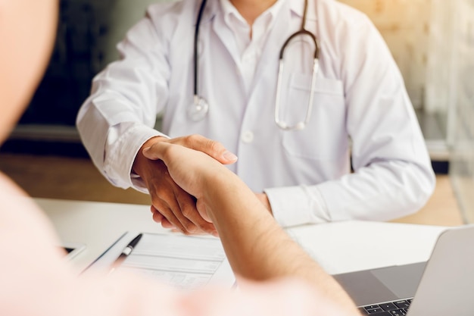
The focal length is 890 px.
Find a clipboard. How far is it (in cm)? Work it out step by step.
Position in the image: (173, 258)
Opposite edges: (104, 252), (230, 267)
Size in pixels = √((230 − 104)² + (267 − 252)²) = 127 px
True size ≈ 20.5 cm
Distance = focal length × true size / size in pixels = 890 × 20.5 / 127 = 143.7 cm
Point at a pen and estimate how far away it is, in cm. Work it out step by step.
Position in the image: (126, 251)
Opposite edges: (109, 272), (141, 233)
Size in pixels = √((141 − 109)² + (272 − 233)²) = 50 px
True size ≈ 8.2 cm
Distance = focal length × true size / size in pixels = 890 × 8.2 / 50 = 146.0 cm
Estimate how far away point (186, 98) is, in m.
1.968
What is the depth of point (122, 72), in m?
1.908
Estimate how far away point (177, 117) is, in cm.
195.2
